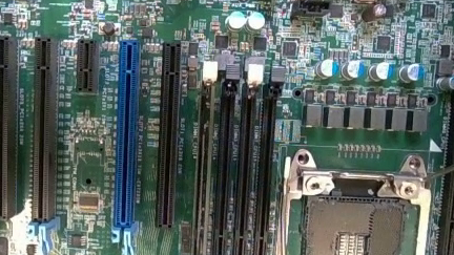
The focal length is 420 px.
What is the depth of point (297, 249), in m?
0.210
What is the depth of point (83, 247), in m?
0.211
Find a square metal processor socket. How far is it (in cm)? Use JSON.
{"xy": [357, 240], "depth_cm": 20.8}
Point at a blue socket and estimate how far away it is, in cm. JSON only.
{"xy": [125, 147], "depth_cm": 20.2}
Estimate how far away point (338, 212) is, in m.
0.207
